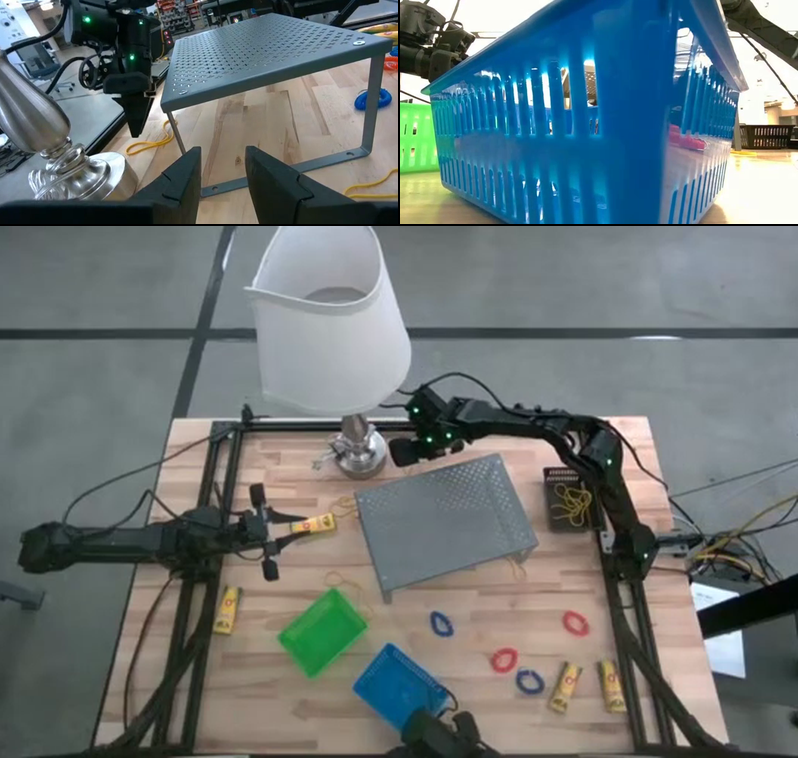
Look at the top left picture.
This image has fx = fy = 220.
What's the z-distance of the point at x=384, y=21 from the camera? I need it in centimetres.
59.7 centimetres

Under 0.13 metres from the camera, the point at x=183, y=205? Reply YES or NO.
YES

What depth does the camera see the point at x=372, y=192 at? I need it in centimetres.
21.4 centimetres

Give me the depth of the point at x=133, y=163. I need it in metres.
0.367 metres

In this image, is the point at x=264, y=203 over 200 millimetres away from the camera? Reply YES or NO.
NO

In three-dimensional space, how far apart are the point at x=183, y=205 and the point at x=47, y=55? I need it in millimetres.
4500 millimetres

